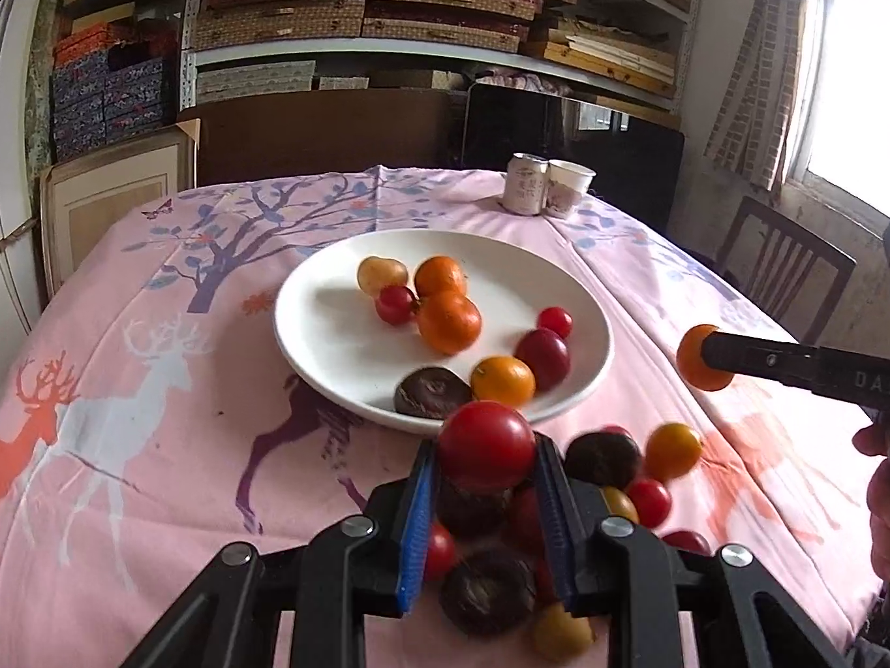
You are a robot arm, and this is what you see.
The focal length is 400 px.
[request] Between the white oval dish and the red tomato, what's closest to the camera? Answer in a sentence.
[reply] It's the red tomato.
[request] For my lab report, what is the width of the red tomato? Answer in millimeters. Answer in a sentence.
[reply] My estimate is 29 mm.
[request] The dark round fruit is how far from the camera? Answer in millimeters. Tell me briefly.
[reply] Roughly 151 mm from the viewpoint.
